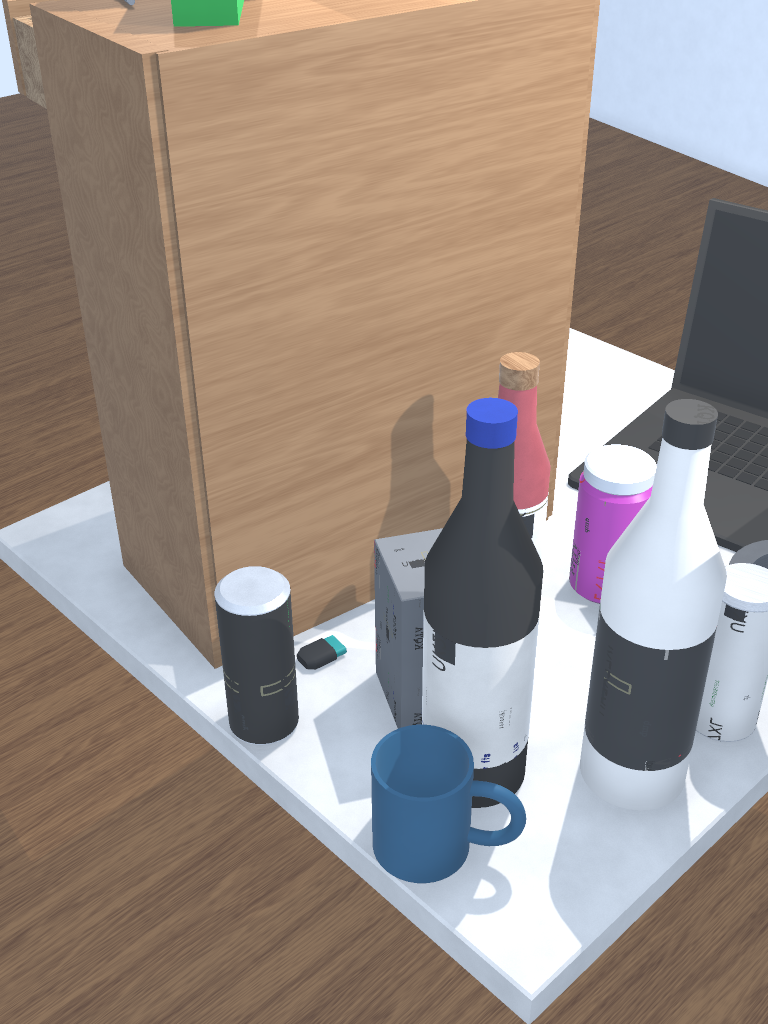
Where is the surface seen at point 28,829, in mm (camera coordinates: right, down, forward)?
(-560, 501, 1851)

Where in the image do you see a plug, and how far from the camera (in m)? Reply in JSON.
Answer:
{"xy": [320, 652], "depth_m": 0.947}

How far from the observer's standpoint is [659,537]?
71.5 cm

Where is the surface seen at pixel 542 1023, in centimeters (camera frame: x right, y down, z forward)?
(21.3, 68.7, 157.6)

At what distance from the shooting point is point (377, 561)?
86.8 centimetres

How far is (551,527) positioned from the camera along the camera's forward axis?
1.11 m

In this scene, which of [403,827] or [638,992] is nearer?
[403,827]

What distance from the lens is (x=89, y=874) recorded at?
177.9 cm

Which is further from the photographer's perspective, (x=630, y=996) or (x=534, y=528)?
(x=630, y=996)

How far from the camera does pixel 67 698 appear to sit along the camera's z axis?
209.2 cm

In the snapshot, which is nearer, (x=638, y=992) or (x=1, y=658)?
(x=638, y=992)

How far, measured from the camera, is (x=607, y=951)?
166.5 cm

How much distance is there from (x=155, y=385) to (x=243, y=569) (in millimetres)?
146

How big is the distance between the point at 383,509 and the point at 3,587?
1.58m

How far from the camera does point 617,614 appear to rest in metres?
0.75

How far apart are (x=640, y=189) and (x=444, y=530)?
3.77 metres

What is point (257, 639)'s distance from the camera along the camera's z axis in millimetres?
815

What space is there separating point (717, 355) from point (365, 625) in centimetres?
52.6
